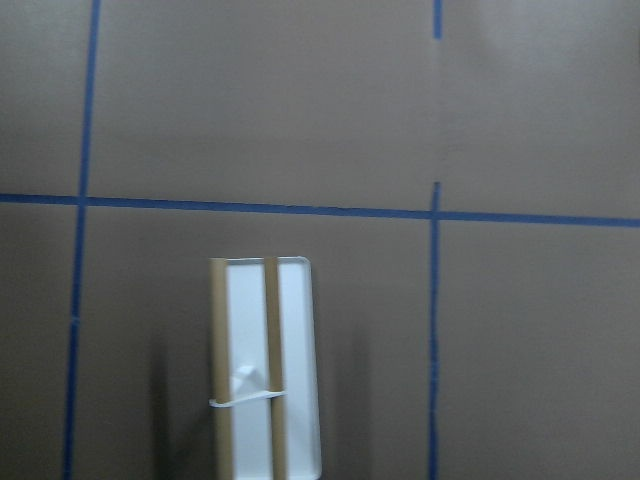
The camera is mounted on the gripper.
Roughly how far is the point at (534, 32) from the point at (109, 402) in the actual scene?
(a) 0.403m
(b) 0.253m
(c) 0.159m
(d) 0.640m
(d)

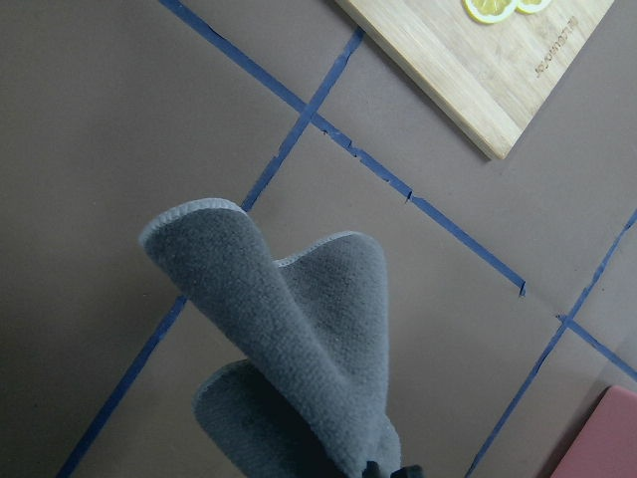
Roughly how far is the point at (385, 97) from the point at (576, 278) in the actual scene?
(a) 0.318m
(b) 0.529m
(a)

